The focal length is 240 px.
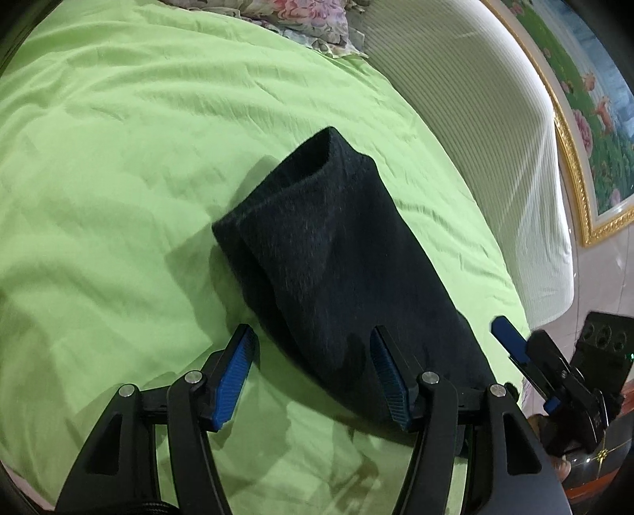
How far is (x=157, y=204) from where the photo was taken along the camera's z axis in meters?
0.12

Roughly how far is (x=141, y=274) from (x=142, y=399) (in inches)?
2.60

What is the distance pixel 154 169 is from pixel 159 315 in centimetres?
8.7

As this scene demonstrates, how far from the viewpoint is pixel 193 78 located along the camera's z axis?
149 millimetres

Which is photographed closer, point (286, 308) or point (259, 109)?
point (286, 308)

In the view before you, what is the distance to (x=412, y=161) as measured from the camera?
1.291 feet

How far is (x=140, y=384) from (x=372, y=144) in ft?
1.18

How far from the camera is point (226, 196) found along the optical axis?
146 millimetres

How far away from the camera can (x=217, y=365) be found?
8.1cm

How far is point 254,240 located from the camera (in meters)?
0.11

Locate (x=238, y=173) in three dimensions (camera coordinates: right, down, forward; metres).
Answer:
(-0.053, -0.064, 0.157)

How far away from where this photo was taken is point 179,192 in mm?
125

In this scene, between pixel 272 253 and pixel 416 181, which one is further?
pixel 416 181

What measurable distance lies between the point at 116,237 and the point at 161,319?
50mm

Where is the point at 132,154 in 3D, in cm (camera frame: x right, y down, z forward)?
(-11.4, -6.9, 10.9)

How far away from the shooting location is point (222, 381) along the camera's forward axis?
0.242 ft

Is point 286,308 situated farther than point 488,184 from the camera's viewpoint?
No
